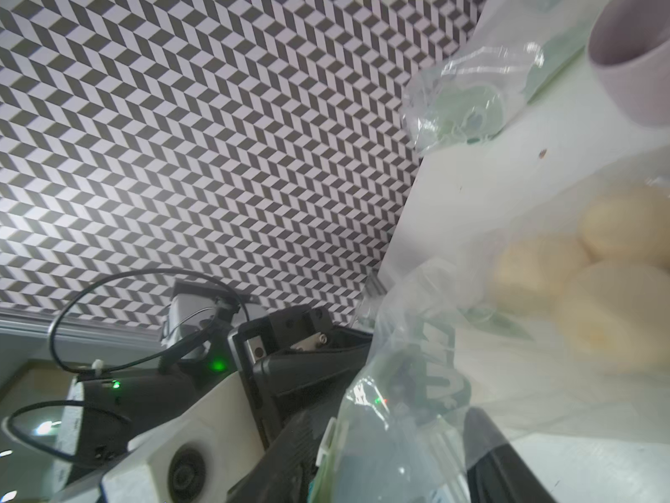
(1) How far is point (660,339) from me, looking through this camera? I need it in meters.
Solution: Approximately 0.161m
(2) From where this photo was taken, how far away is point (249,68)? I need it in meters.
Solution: Approximately 0.525m
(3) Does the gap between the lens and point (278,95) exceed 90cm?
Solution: Nope
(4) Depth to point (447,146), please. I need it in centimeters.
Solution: Approximately 50.2cm
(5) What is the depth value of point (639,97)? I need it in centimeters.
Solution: Approximately 21.1cm
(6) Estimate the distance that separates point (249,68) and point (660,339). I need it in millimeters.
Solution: Approximately 624mm
